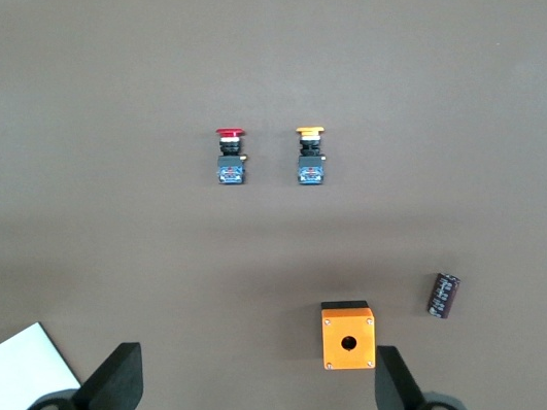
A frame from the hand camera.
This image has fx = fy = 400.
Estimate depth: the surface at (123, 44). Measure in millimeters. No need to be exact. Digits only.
588
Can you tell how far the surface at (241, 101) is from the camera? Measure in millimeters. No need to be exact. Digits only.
585
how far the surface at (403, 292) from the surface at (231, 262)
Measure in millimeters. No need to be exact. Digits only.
269
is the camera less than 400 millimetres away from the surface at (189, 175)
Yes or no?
no
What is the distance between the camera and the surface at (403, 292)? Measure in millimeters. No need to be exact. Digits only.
602
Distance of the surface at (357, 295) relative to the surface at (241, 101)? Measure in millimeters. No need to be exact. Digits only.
340
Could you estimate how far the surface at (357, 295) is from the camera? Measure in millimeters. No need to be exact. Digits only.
609
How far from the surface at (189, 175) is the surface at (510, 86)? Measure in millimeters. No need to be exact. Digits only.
482
